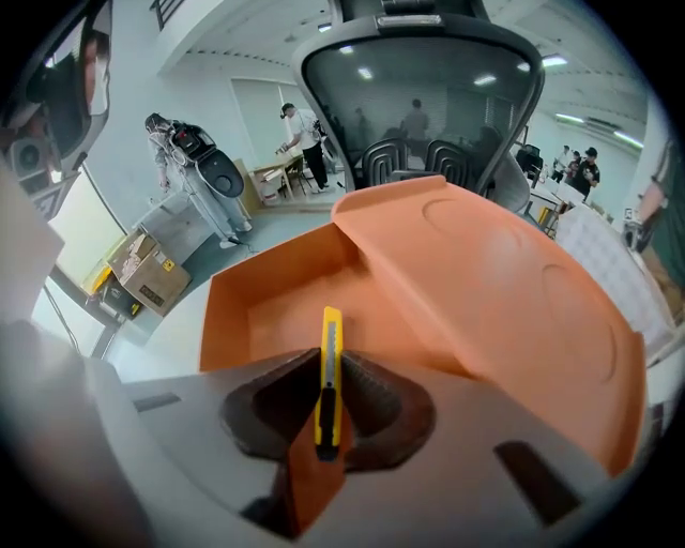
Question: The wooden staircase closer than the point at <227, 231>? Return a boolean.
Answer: not in frame

Question: The point at <331, 400> and the point at <367, 134>: which one is nearer to the camera?
Answer: the point at <331, 400>

